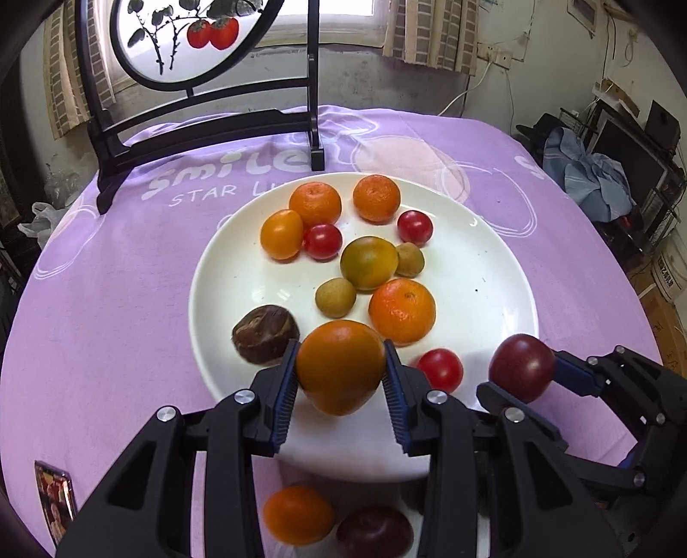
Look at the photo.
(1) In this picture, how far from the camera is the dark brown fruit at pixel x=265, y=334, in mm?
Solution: ~145 millimetres
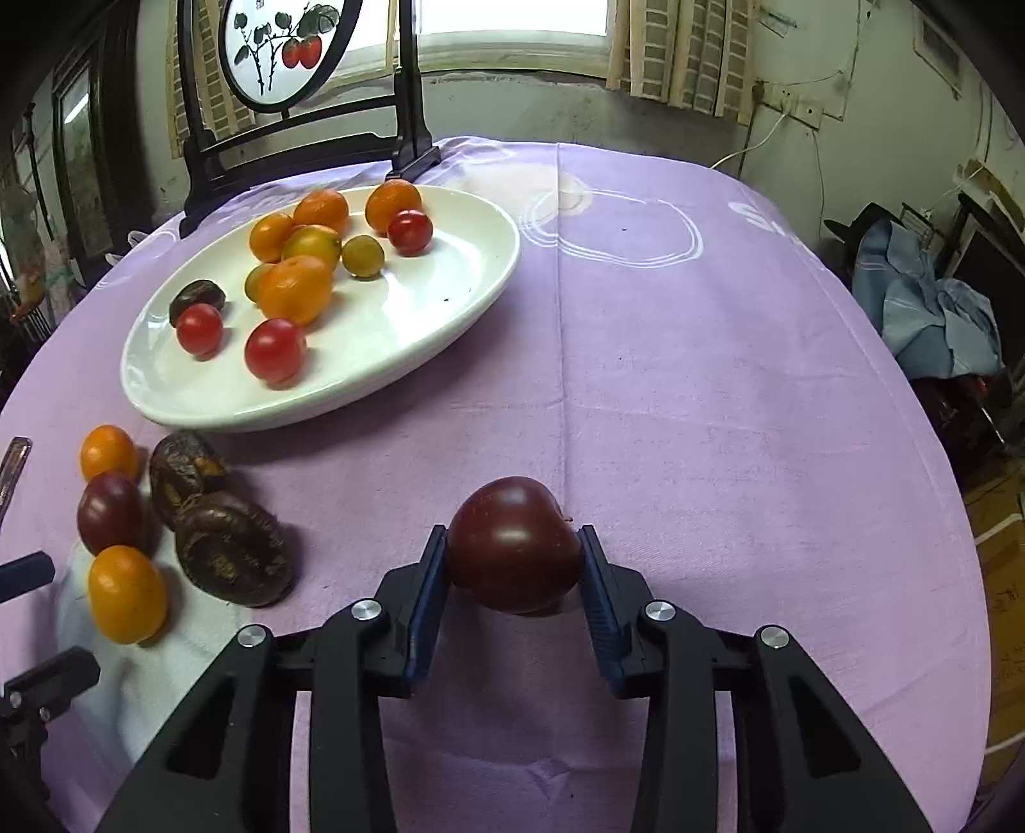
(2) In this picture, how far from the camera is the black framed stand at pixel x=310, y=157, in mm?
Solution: ~355 millimetres
